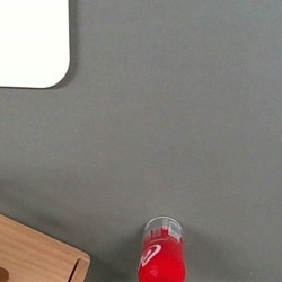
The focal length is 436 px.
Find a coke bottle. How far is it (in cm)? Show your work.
Pixel: (161, 279)
Opposite edges: (138, 273), (186, 273)
Apparent span = 186 - 138 = 48 px
Actual span ≈ 5.3 cm
Distance from the camera = focal length · actual span / apparent span = 436 · 5.3 / 48 = 48.1 cm
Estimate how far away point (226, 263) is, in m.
0.591
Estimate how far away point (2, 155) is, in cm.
54.1
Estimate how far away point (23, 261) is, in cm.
49.6
